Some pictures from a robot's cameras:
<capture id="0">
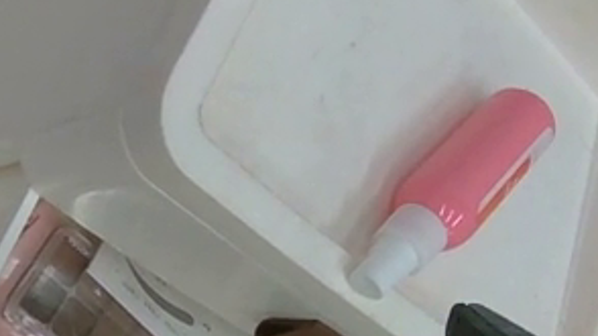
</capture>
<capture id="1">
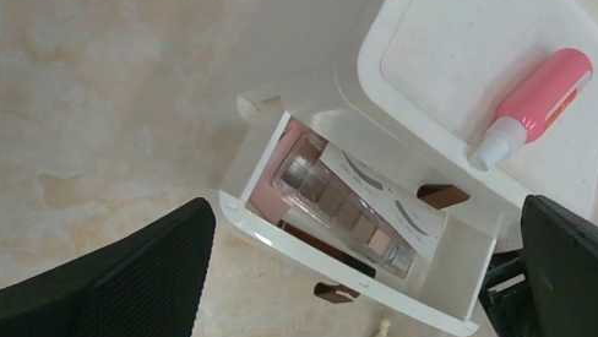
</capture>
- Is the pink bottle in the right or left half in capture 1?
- right
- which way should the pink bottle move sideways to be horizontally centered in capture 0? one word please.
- left
